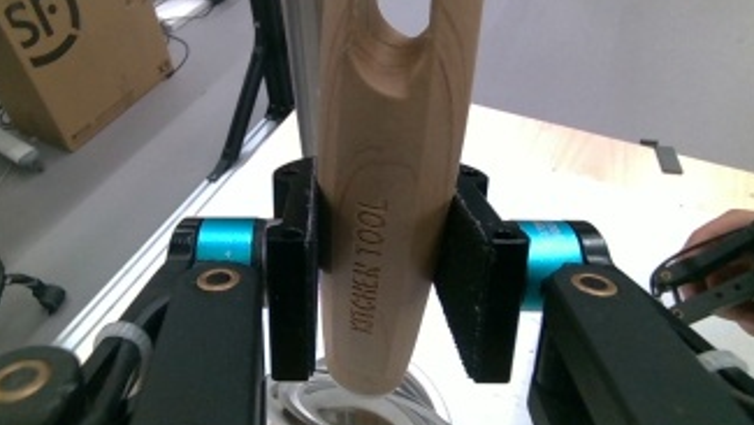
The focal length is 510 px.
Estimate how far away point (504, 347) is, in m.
0.084
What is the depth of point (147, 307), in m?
0.074
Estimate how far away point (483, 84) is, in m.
1.702
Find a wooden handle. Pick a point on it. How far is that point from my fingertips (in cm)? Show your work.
Where the fingertips would meet: pixel (370, 209), depth: about 11.4 cm
Wooden handle: pixel (397, 77), depth: about 8.1 cm
Forward = object depth - fingertip depth = 8.1 - 11.4 = -3.3 cm
Right of the fingertips: about 0.2 cm
Down from the fingertips: about -2.3 cm
Total distance = sqrt(forward^2 + right^2 + down^2) = sqrt((-3.3)^2 + 0.2^2 + (-2.3)^2) = 4.0 cm
